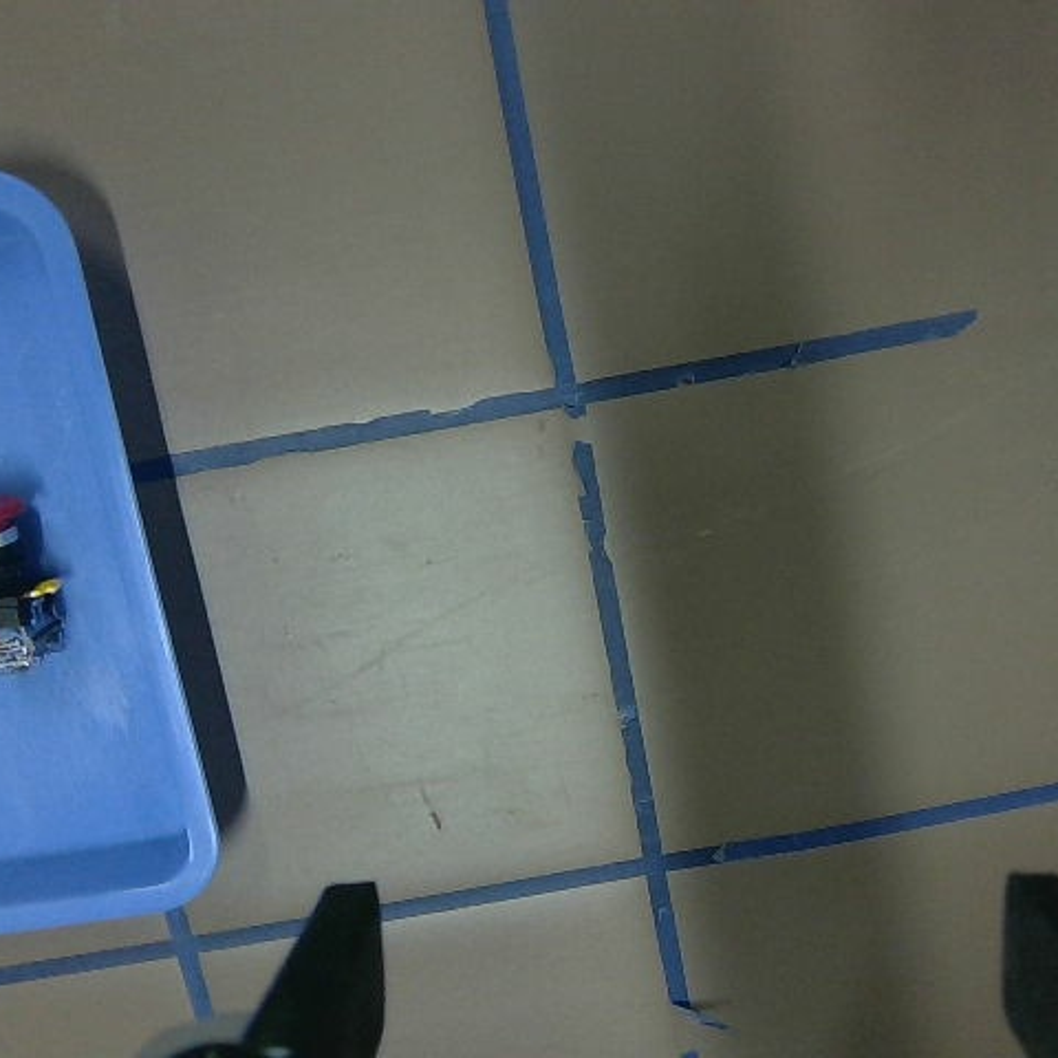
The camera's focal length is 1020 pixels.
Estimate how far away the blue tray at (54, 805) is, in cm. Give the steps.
Actual size ≈ 32.4 cm
Edge pixels: (56, 212), (56, 924)
Size in the image = 924 - 212 = 712 px
Depth = focal length × actual size / size in the image = 1020 × 32.4 / 712 = 46.4 cm
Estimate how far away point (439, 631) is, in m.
0.48
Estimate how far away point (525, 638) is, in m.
0.48
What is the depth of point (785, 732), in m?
0.50
